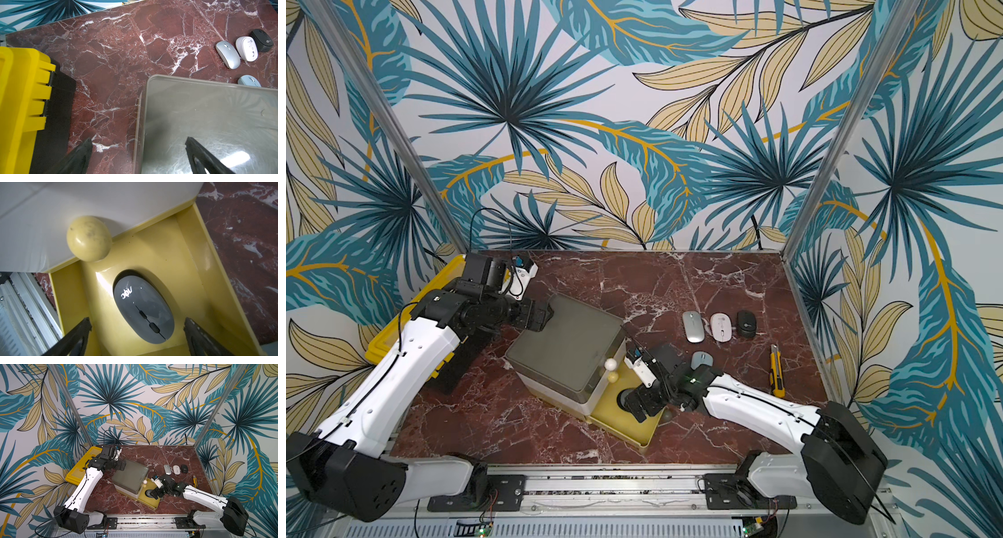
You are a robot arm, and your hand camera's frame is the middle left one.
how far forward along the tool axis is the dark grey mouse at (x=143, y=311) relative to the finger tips About 1.1 in.
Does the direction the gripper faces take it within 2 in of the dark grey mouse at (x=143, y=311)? Yes.
